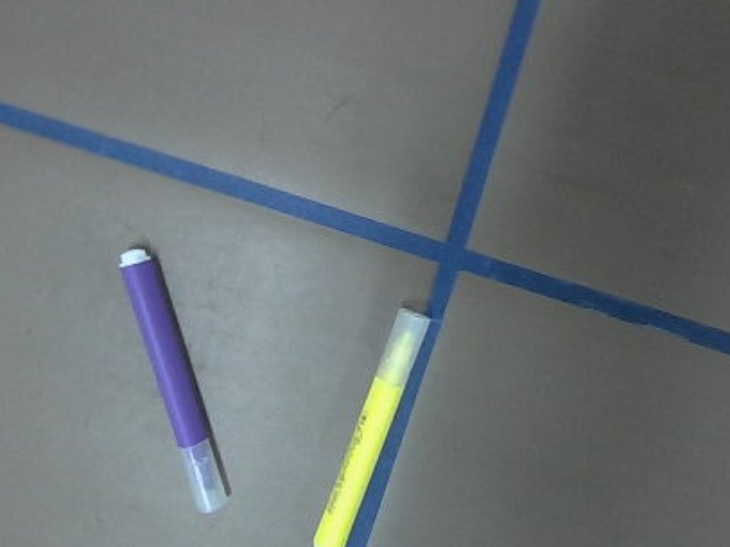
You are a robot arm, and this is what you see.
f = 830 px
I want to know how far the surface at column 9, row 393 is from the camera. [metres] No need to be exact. About 0.41 m
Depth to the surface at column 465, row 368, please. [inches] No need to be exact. About 16 in
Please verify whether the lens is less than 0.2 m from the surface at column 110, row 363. No
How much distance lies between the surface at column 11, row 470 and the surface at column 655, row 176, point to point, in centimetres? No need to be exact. About 35 cm
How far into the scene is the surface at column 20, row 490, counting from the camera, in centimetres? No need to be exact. About 42 cm
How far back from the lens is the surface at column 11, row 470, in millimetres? About 418 mm
